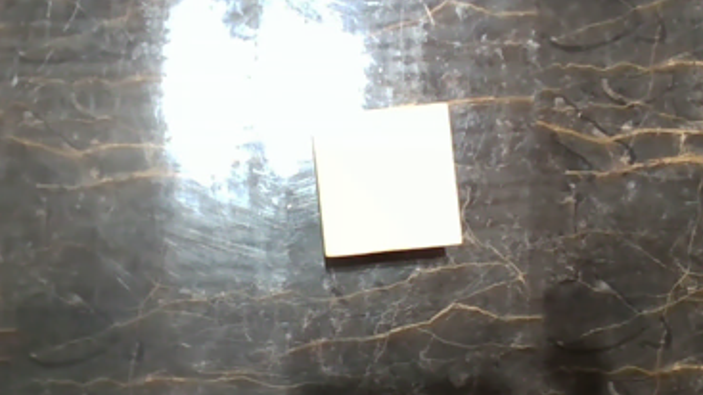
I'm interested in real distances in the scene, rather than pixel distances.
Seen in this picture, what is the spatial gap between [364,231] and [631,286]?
148 millimetres

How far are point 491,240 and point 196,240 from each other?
0.14 m

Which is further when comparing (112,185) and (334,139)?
(112,185)

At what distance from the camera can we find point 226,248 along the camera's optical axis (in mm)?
421

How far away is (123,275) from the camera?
417 millimetres

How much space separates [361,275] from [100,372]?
0.14 meters

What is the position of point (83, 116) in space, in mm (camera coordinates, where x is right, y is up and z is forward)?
(-131, 40, 419)

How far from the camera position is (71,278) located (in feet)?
1.36

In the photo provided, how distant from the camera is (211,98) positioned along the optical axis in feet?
1.39

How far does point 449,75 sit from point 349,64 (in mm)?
49

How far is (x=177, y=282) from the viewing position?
0.42 m

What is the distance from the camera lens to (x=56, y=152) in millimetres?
417

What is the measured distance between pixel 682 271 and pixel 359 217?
17.3 centimetres

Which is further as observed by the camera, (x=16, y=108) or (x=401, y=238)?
(x=16, y=108)

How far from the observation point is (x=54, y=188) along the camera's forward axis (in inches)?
16.41

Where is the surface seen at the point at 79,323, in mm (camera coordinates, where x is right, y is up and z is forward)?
(-133, -61, 415)

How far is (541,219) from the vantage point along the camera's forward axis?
430mm

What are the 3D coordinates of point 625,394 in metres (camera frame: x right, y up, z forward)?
(0.133, -0.096, 0.429)

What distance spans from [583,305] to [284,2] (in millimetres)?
207

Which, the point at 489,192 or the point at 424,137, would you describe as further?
the point at 489,192

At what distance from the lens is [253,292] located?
0.42m
